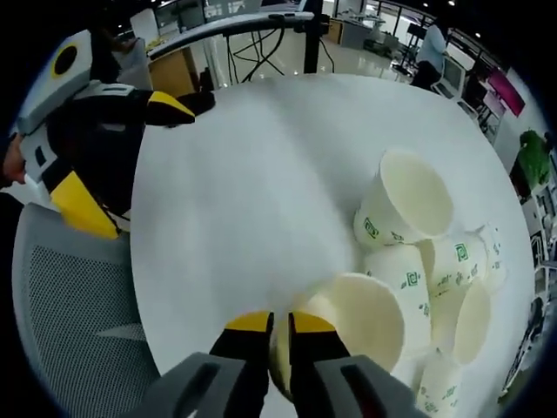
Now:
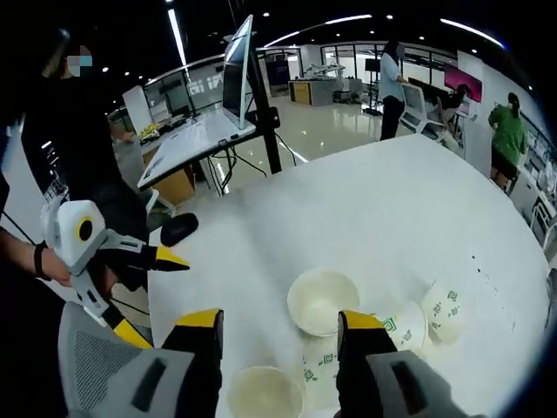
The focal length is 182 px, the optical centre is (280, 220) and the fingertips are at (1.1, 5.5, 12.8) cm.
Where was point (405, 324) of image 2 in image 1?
[474, 255]
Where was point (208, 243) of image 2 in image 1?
[228, 120]
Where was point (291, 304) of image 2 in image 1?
[385, 182]
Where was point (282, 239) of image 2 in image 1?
[326, 128]
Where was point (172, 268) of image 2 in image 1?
[174, 121]
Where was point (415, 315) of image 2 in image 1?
[480, 250]
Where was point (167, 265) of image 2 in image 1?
[165, 113]
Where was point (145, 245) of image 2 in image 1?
[137, 90]
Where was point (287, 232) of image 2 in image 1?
[331, 123]
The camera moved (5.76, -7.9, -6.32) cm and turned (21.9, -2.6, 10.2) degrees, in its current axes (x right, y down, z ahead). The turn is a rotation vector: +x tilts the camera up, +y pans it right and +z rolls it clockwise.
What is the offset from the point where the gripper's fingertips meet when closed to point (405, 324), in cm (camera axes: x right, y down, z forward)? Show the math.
In image 1: (474, 255)
Lens distortion: too large to triangulate
Depth by eye ≈ 13.5 cm
Right of the camera ≈ 13.2 cm
Down from the camera ≈ 11.1 cm
From the fingertips = (right, down, depth) - fingertips = (13.2, 11.1, 13.5) - (1.1, 5.5, 12.8) = (12.1, 5.6, 0.7) cm
Would closing now pinch that exact spot? no
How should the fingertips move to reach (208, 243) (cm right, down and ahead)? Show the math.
In image 1: (228, 120)
Lens distortion: too large to triangulate
Depth by eye ≈ 33.7 cm
Right of the camera ≈ -14.2 cm
Down from the camera ≈ 4.6 cm
From the fingertips = (right, down, depth) - fingertips = (-14.2, 4.6, 33.7) - (1.1, 5.5, 12.8) = (-15.3, -0.9, 20.9) cm
Would closing now pinch that exact spot? no
